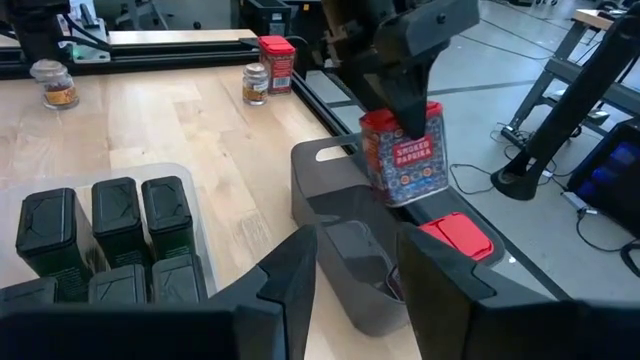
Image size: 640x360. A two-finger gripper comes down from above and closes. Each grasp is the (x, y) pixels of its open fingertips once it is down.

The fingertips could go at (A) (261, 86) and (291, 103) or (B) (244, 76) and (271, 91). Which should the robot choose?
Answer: B

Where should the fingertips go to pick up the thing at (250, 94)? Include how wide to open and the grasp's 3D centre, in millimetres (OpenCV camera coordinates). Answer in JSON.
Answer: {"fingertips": [[237, 77], [274, 91]], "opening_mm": 71, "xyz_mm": [-107, -157, 528]}

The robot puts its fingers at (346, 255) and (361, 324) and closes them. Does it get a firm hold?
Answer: No

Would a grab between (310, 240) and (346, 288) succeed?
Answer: No

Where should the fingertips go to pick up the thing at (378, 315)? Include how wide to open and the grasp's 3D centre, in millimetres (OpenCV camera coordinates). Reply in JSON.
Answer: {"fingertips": [[329, 308], [367, 259]], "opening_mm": 60, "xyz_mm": [24, 85, 271]}

